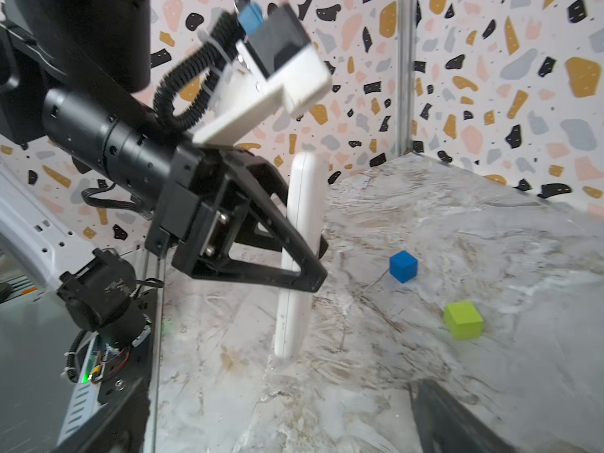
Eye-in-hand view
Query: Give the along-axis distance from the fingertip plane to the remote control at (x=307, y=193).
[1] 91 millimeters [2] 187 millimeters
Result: [1] 91 millimeters
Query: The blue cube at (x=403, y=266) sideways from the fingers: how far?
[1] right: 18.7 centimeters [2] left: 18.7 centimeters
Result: [1] right: 18.7 centimeters
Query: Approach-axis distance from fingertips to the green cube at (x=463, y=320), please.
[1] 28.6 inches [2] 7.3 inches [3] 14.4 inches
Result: [2] 7.3 inches
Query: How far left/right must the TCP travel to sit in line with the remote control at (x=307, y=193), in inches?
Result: Right: 0.7 inches
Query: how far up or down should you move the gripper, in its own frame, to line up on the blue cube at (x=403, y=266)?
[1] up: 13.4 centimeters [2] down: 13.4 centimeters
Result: [2] down: 13.4 centimeters
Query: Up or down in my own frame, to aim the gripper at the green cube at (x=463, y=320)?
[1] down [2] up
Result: [1] down
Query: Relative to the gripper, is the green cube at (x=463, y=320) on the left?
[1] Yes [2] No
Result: [2] No
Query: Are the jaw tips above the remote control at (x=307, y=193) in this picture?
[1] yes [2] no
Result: [2] no
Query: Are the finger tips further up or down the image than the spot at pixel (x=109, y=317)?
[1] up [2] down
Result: [2] down
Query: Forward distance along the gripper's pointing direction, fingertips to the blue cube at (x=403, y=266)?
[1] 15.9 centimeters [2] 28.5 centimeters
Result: [2] 28.5 centimeters
